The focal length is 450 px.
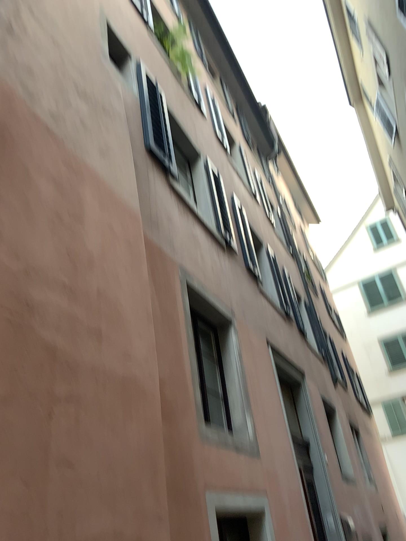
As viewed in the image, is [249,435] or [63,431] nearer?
[63,431]

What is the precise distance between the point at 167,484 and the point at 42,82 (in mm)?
2428

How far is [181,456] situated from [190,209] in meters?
2.69

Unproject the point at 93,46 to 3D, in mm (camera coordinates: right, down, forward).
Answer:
(-926, -1863, 3799)

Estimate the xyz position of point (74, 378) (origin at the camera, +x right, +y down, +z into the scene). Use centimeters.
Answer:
(-57, 48, 198)

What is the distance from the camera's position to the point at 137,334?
2.62 meters

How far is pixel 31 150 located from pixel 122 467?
1.61m

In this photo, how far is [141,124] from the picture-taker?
429 centimetres

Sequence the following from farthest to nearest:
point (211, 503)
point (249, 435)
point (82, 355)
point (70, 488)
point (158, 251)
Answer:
point (249, 435) → point (158, 251) → point (211, 503) → point (82, 355) → point (70, 488)

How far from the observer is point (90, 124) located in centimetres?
314

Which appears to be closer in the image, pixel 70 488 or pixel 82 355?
pixel 70 488

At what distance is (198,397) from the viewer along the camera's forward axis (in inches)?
146

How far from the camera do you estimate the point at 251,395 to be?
4.66 m

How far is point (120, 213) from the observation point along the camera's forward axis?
305 centimetres

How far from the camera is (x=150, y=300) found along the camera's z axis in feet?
10.0

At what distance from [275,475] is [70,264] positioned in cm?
330

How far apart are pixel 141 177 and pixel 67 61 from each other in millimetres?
1027

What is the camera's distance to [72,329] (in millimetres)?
2086

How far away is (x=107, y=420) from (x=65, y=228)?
38.5 inches

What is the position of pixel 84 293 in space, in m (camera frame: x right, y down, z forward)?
(-0.60, 0.12, 2.28)

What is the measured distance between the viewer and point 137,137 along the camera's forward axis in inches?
159

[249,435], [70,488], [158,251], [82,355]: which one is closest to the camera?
[70,488]
